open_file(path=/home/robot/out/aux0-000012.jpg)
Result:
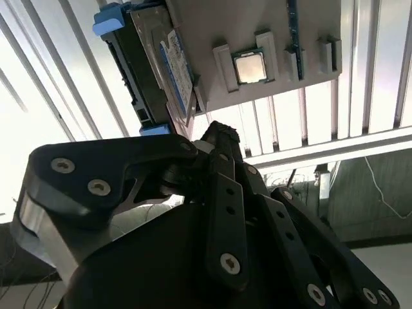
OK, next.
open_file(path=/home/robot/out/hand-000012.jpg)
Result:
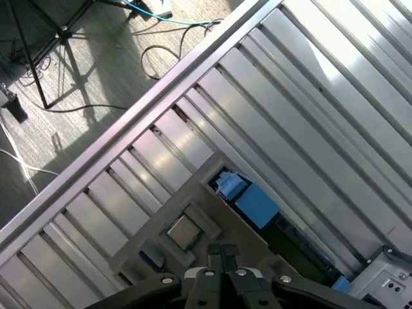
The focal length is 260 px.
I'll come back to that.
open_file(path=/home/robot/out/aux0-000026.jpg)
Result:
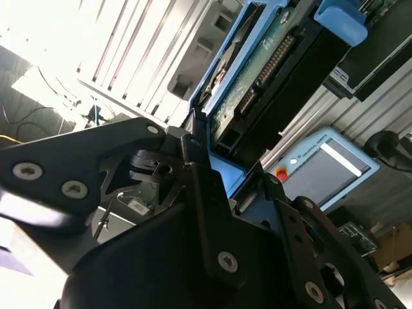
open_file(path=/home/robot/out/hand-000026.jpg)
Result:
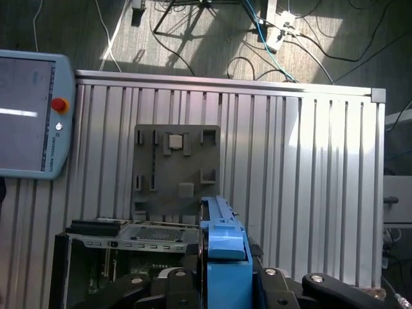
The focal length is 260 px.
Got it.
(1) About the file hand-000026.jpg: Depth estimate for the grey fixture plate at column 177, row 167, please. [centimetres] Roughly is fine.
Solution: 61 centimetres
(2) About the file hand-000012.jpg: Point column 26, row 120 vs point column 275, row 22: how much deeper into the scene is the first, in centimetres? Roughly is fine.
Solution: 83 centimetres
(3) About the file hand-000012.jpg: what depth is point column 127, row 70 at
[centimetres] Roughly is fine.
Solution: 119 centimetres
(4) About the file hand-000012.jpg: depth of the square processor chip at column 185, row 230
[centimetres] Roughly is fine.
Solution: 32 centimetres
